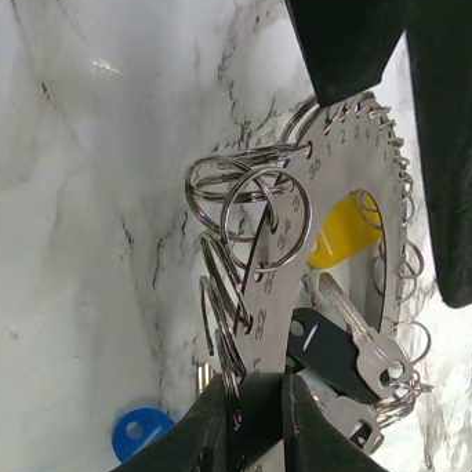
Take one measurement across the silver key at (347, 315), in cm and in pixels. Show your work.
Real size ≈ 5.1 cm
Endpoints: (320, 277), (397, 385)
Apparent size = sqrt((397 - 320)^2 + (385 - 277)^2) = 133 px
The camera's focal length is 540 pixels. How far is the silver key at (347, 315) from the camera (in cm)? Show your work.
Distance = focal length * real size / apparent size = 540 * 5.1 / 133 = 20.7 cm
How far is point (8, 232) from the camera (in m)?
0.17
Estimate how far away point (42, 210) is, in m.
0.17
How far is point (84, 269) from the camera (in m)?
0.18
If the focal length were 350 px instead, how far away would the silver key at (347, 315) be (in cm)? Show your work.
Distance = focal length * real size / apparent size = 350 * 5.1 / 133 = 13.4 cm
